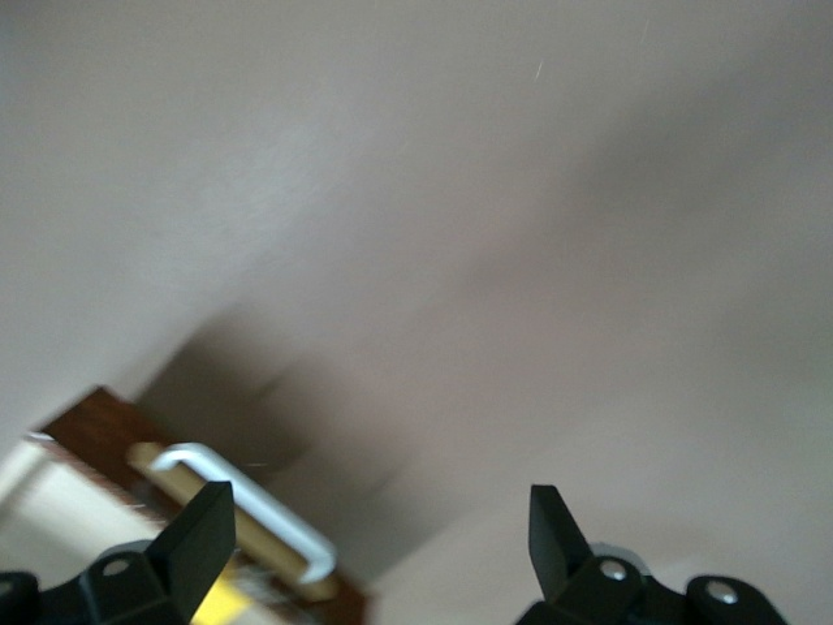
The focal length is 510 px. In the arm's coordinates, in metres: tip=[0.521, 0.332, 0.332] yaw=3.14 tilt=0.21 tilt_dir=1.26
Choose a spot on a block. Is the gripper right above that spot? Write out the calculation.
Block: at (221, 602)
Where the gripper would land: (426, 267)
Gap right in the image ≈ -0.172 m
Gap up in the image ≈ -0.255 m
Image right, in the arm's axes = (cos(yaw), sin(yaw)) = (cos(3.14), sin(3.14)) = (-1.000, 0.002)
Image up, in the arm's axes = (-sin(yaw), cos(yaw)) = (-0.002, -1.000)
Move = gap right · image right + gap up · image up = -0.172 · (-1.000, 0.002) + (-0.255) · (-0.002, -1.000) = (0.173, 0.255) m
Target = tip + move = (0.521, 0.332) + (0.173, 0.255) = (0.694, 0.587) m
Length of the move = √(0.173² + 0.255²) = 0.308 m
Lined up (within 0.02 m)? 0.308 ≥ 0.02, so no
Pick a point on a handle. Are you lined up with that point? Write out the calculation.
Handle: at (247, 503)
Where the gripper would land: (426, 267)
Gap right in the image ≈ -0.140 m
Gap up in the image ≈ -0.160 m
Image right, in the arm's axes = (cos(yaw), sin(yaw)) = (cos(3.14), sin(3.14)) = (-1.000, 0.002)
Image up, in the arm's axes = (-sin(yaw), cos(yaw)) = (-0.002, -1.000)
Move = gap right · image right + gap up · image up = -0.140 · (-1.000, 0.002) + (-0.160) · (-0.002, -1.000) = (0.140, 0.160) m
Target = tip + move = (0.521, 0.332) + (0.140, 0.160) = (0.661, 0.492) m
Length of the move = √(0.140² + 0.160²) = 0.213 m
Lined up (within 0.02 m)? 0.213 ≥ 0.02, so no
